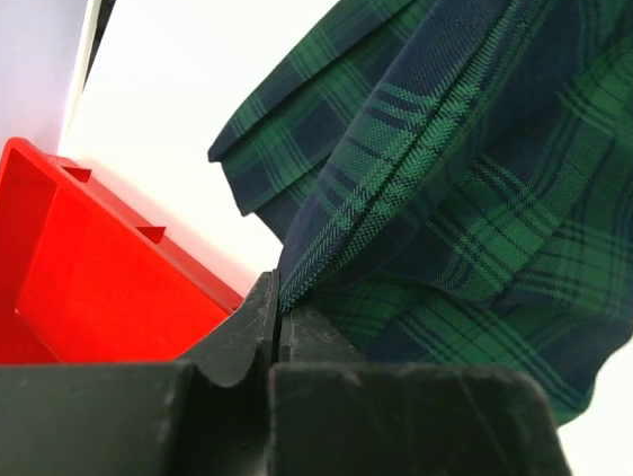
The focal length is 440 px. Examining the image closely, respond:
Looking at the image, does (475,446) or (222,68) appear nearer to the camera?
(475,446)

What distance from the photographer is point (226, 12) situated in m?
0.46

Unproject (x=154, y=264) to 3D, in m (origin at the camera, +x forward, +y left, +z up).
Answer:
(0.420, 0.156, -0.025)

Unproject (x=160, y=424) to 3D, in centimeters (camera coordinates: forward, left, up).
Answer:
(3.3, 1.2, -1.4)

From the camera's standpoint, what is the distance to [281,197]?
16.52 inches

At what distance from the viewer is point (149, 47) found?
1.670 feet

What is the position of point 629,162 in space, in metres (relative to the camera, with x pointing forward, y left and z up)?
(0.310, -0.218, 0.052)

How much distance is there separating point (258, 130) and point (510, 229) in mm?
247

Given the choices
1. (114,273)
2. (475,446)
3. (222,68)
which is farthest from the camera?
(114,273)

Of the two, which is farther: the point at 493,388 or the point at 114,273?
the point at 114,273

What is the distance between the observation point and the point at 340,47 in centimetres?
39.4

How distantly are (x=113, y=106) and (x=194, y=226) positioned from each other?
19.6 centimetres

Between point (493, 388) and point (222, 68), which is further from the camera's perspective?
point (222, 68)

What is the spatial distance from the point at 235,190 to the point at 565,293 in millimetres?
299

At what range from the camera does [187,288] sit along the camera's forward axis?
404mm

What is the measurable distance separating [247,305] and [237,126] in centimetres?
35.3

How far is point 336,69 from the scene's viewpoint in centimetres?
39.8

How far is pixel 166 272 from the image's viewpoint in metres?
0.41

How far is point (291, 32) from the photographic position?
1.406ft

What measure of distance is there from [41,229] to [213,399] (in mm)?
664

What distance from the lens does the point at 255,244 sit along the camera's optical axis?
458 mm

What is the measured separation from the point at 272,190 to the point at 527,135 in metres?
0.22

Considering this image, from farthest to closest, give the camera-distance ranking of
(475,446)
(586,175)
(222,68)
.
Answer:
(222,68) > (586,175) > (475,446)
